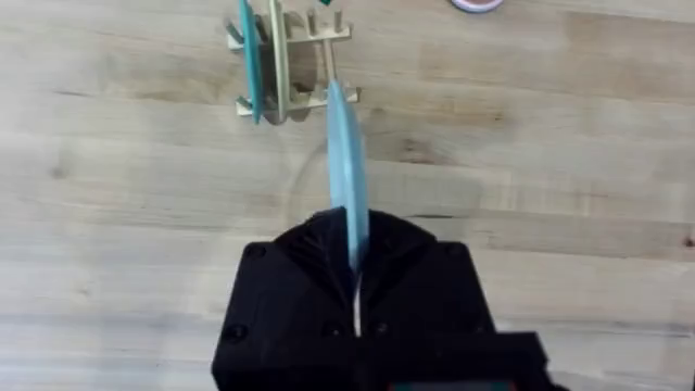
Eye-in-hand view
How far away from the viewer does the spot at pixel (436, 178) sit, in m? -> Estimated at 0.443 meters.
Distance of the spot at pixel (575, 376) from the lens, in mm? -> The spot at pixel (575, 376) sits about 468 millimeters away.
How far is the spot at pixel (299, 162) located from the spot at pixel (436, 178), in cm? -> The distance is about 15.2 centimeters.
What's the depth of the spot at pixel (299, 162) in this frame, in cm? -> That's 43.3 centimeters.
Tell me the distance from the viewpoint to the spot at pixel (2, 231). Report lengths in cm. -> The camera is 41.9 centimeters from the spot at pixel (2, 231).
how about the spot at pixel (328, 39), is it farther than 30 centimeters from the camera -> yes
